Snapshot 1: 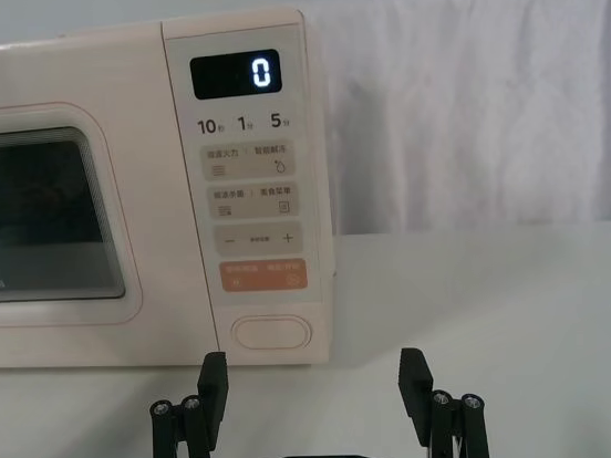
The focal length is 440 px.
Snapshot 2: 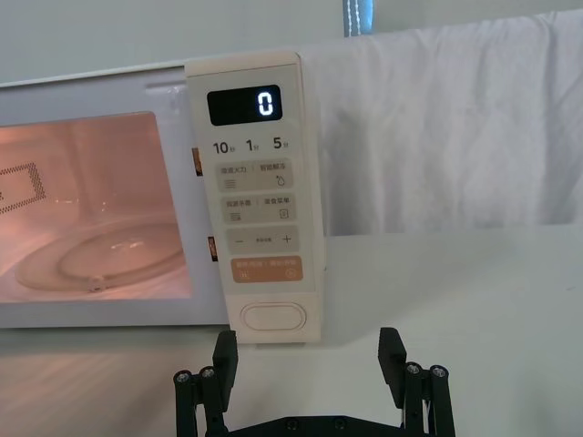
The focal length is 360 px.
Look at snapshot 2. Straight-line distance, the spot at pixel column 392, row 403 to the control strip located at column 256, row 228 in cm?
They're about 16.8 cm apart.

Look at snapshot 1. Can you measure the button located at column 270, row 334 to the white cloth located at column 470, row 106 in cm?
Just about 44.7 cm.

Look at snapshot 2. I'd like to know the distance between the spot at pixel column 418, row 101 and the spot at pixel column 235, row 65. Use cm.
It's about 42.4 cm.

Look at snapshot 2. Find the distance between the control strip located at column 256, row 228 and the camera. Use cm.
I'd estimate 28.6 cm.

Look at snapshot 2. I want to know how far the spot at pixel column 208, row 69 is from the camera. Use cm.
The camera is 24.9 cm from the spot at pixel column 208, row 69.

